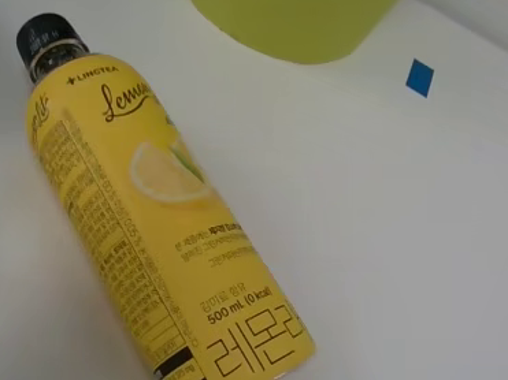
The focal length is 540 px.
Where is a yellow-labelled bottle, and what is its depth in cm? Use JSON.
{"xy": [185, 280], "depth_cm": 20.2}
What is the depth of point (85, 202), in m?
0.223
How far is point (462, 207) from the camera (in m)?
0.360
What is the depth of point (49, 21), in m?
0.262
